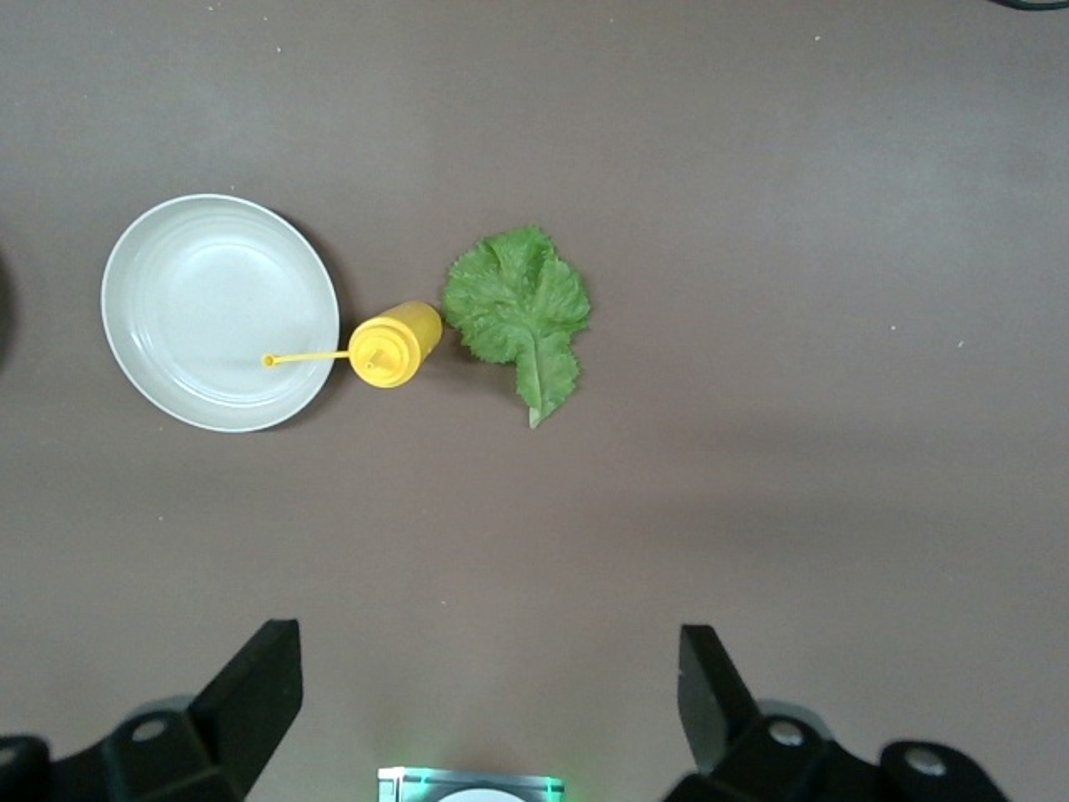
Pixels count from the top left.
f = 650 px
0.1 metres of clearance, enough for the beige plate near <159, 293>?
no

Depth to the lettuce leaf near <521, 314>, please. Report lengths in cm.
55.2

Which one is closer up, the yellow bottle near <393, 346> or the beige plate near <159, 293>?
yellow bottle

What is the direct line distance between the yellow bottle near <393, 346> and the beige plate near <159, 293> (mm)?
270

